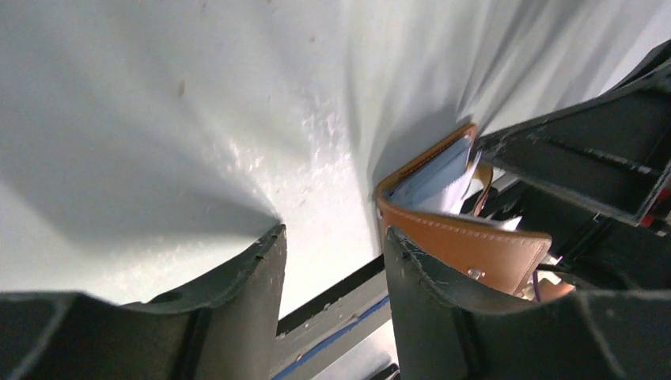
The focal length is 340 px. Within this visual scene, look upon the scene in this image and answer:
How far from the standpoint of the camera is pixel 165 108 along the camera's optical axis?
0.09 m

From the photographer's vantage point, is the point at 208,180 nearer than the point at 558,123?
Yes

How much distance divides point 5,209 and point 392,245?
11.0cm

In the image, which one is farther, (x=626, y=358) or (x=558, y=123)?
(x=558, y=123)

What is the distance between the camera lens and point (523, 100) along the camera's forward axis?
0.749 ft

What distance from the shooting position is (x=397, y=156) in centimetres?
17.2

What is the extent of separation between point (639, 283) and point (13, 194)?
38.9 centimetres

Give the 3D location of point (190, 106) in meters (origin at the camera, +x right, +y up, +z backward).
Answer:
(-0.040, 0.023, -0.091)

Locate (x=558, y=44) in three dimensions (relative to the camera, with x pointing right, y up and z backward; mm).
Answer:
(136, 90, -208)

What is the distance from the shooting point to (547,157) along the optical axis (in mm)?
176

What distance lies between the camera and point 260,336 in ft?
0.33

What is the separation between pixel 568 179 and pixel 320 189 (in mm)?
127

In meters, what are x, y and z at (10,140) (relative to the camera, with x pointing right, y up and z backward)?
(-0.069, 0.011, -0.072)

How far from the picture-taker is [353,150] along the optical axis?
0.483 feet

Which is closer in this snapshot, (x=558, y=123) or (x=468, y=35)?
(x=468, y=35)

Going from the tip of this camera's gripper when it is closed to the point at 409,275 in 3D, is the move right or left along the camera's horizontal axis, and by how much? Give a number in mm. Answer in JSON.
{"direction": "right", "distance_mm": 22}

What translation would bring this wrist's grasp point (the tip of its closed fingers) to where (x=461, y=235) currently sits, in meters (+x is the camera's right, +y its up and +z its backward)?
(0.060, -0.002, -0.012)

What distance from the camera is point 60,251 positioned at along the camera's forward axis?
9.3cm

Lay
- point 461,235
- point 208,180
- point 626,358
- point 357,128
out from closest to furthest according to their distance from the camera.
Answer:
point 626,358 < point 208,180 < point 357,128 < point 461,235

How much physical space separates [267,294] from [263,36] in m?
0.08

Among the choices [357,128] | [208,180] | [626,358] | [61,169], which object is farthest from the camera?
[357,128]

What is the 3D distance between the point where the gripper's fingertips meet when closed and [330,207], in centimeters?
1.8

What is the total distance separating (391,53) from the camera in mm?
125

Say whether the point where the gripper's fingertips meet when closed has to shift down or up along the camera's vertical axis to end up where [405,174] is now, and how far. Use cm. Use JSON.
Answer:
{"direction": "up", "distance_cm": 2.8}

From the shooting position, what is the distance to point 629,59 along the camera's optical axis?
1.077 ft

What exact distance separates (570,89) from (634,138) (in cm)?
13.8
